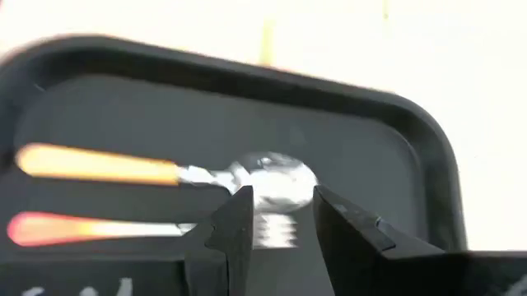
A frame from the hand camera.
Specify the displacement of the fingertips to the tray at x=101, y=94, resolved along the gripper's left-right, up-down and forward-back axes.
A. right: 13 centimeters, down: 3 centimeters, forward: 10 centimeters
B. left: 13 centimeters, up: 3 centimeters, forward: 10 centimeters
C. left: 13 centimeters, down: 3 centimeters, forward: 10 centimeters
D. right: 13 centimeters, up: 3 centimeters, forward: 10 centimeters
-> B
Would you need to slide right to line up with the handle at x=46, y=160?
A. Yes
B. No
-> B
In gripper-forward terms, how far away is the handle at x=46, y=160 from the tips?
A. 6 centimeters
B. 3 centimeters
-> A
